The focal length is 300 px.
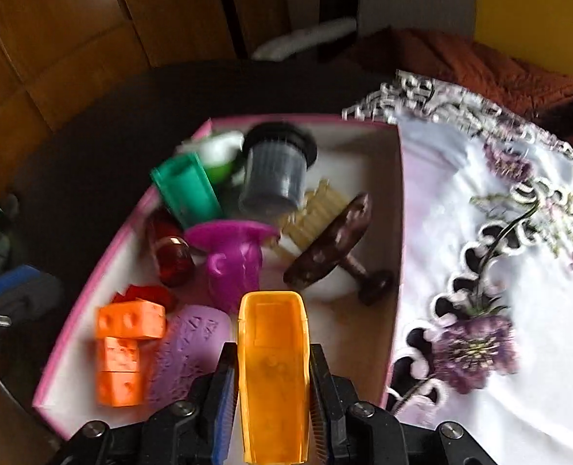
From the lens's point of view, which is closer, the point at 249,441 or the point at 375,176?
the point at 249,441

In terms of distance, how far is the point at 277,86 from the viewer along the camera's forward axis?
0.40m

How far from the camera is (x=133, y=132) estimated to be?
0.39m

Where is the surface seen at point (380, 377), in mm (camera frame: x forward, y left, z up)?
(119, -44, -64)

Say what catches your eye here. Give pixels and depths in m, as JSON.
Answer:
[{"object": "magenta cup", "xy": [234, 262], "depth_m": 0.159}, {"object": "brown brush", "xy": [334, 245], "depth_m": 0.133}, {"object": "purple tile", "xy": [188, 352], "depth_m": 0.134}, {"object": "white floral cloth", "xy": [516, 298], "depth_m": 0.153}, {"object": "grey cup", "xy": [276, 172], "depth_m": 0.196}, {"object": "pink-rimmed white box", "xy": [399, 206], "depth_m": 0.181}]

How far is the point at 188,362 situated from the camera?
0.427 ft

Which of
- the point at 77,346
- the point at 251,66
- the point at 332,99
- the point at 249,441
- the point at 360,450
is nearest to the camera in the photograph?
the point at 360,450

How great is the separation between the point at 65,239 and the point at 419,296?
338 millimetres

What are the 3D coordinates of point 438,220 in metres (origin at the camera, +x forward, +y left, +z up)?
(0.208, -0.116, 0.012)

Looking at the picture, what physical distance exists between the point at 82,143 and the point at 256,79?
32.5cm

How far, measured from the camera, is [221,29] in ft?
3.15

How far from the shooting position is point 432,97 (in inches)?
12.28

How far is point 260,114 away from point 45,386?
349mm

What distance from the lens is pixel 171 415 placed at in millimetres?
67

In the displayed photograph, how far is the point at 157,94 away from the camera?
0.49m

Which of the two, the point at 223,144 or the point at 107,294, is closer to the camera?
the point at 107,294

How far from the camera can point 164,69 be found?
634 millimetres

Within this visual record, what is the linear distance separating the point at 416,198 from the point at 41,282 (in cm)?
25.5
